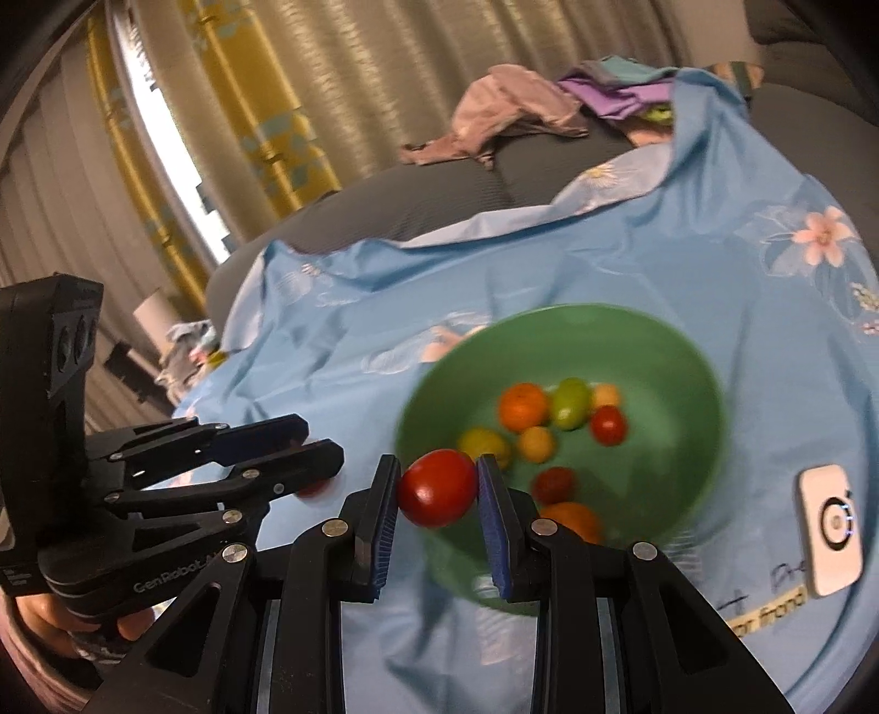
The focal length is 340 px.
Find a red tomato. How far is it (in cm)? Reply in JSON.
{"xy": [438, 489], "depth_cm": 10.6}
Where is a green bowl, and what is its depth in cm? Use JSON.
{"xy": [645, 484], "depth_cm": 18.9}
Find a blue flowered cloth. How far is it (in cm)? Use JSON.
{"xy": [703, 232], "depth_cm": 38.2}
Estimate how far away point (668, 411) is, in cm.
20.4
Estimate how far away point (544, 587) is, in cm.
6.2
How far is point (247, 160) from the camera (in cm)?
83.9
